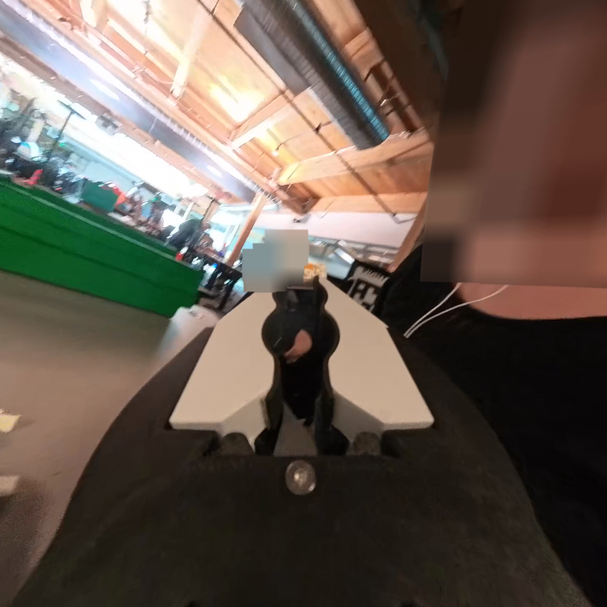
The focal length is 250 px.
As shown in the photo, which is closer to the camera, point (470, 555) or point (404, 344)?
point (470, 555)

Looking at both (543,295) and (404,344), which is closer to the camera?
(404,344)

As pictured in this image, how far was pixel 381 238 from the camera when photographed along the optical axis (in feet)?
15.115

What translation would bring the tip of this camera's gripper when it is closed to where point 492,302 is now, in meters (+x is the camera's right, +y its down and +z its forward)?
(0.192, 0.014, 0.108)

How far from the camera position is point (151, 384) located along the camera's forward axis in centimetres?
7.3

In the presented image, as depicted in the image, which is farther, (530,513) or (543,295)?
(543,295)

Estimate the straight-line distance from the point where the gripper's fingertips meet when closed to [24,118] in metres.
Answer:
6.998

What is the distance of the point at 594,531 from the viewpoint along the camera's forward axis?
15.5cm

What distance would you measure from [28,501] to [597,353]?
14.01 inches

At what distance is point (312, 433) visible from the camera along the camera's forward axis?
13.69 inches

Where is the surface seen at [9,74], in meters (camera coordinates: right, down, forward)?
(-5.093, -3.968, 4.418)

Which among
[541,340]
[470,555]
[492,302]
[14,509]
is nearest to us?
[470,555]

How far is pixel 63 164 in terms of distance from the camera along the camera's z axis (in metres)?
4.420

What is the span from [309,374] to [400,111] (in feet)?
12.128

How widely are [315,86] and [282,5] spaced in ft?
1.819

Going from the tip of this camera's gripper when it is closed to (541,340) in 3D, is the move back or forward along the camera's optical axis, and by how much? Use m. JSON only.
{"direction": "forward", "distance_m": 0.061}

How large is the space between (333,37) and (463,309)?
2.667 m

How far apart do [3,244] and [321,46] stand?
2569 mm

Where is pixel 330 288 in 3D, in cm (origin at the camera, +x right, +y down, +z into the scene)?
(1.3, -0.7, 12.0)

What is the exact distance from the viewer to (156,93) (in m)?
4.728

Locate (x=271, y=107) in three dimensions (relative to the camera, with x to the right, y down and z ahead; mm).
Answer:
(-504, -3042, 3962)

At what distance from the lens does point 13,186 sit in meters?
0.429

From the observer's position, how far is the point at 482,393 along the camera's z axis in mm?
222

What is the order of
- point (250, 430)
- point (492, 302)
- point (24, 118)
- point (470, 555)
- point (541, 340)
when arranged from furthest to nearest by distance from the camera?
point (24, 118)
point (492, 302)
point (541, 340)
point (250, 430)
point (470, 555)

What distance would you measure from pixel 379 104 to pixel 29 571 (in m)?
3.094

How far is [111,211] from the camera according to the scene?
3321 mm

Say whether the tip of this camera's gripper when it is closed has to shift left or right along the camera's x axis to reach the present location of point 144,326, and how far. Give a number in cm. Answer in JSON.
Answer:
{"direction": "left", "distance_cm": 23.1}
